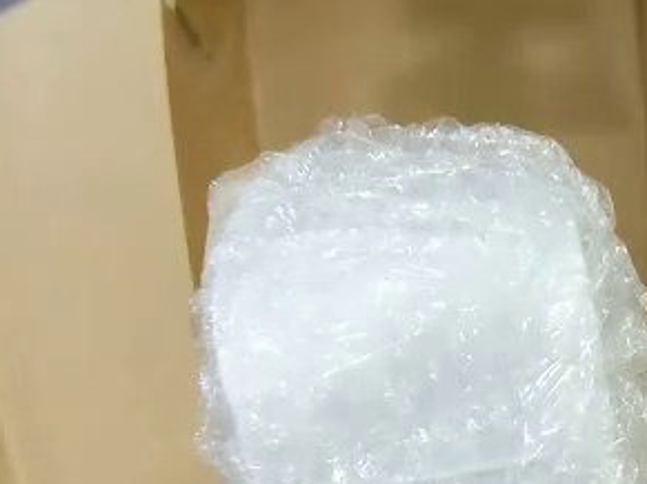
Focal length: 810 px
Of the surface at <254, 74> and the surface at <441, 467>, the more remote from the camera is the surface at <254, 74>.
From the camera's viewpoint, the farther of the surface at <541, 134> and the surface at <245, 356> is the surface at <541, 134>.
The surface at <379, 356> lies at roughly 9.0 centimetres from the camera.
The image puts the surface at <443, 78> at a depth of 35.3 centimetres.
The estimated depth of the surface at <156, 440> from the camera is 32.0 centimetres.
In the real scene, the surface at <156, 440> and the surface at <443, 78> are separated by 19.7 centimetres, point to point.
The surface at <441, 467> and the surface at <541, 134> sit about 27.6 centimetres from each other.
